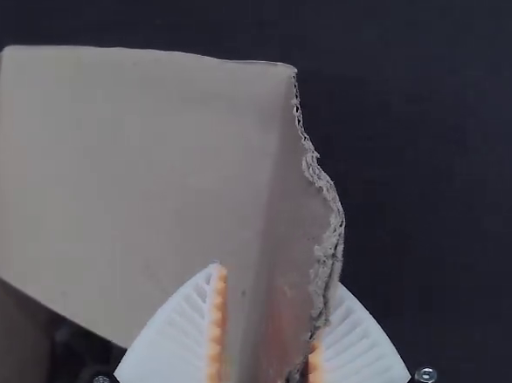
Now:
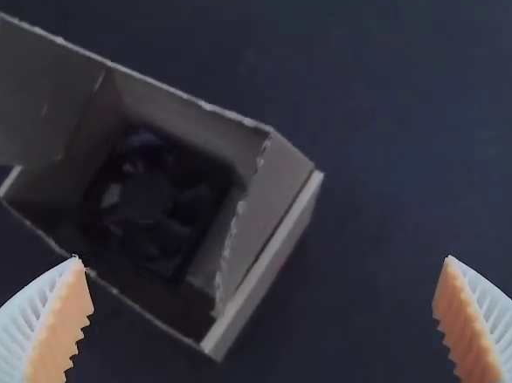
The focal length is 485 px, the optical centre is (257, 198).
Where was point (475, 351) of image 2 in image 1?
on the gripper
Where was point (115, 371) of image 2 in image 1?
out of view
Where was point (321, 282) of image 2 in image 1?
out of view
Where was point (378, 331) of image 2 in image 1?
out of view
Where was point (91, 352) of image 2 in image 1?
out of view
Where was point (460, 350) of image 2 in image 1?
on the gripper
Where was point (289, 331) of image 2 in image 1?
out of view
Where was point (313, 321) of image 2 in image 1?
out of view
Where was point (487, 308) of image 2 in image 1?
on the gripper
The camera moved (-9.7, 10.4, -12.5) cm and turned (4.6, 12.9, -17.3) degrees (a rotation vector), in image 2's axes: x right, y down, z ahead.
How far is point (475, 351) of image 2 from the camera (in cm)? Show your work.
In image 1: it moves with the camera, so can't triangulate
Estimated depth ≈ 9.7 cm
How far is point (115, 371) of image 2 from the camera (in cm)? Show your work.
In image 1: out of view, so can't triangulate
Estimated depth ≈ 32.0 cm
